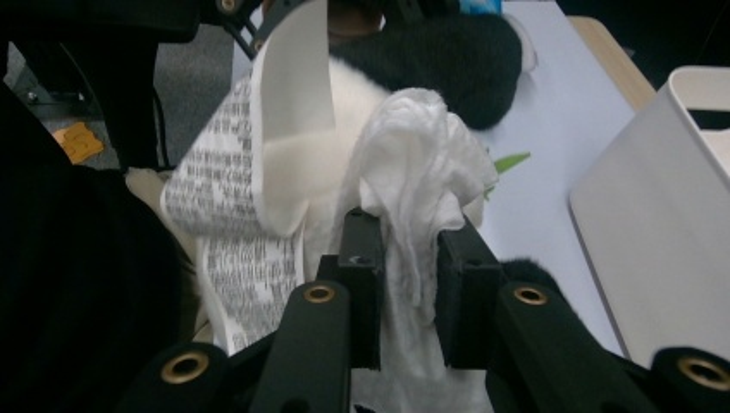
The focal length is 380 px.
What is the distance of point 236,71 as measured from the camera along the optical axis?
0.428 meters

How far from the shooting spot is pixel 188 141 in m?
1.205

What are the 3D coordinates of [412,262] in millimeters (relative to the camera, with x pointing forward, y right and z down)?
(86, 11, 13)

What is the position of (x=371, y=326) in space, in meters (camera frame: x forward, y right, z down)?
(0.075, 0.001, 0.024)

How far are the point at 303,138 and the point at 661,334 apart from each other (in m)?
0.307

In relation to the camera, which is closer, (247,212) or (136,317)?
(247,212)

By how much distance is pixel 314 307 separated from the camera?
0.065 meters

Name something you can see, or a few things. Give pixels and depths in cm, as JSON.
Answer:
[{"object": "crumpled white wipe", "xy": [414, 164], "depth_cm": 8.7}, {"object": "printed fabric label", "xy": [224, 191], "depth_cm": 10.6}]

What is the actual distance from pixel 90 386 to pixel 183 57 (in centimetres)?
140.7

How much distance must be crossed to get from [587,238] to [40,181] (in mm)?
480

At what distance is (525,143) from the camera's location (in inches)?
16.79

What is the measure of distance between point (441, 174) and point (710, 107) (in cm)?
36.0

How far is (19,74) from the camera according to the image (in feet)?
4.046

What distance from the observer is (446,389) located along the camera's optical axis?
87mm

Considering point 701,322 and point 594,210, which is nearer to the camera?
point 701,322

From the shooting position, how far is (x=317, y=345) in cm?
5.6

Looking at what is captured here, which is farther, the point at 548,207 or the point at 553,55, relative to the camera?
the point at 553,55

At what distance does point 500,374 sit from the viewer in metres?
0.067
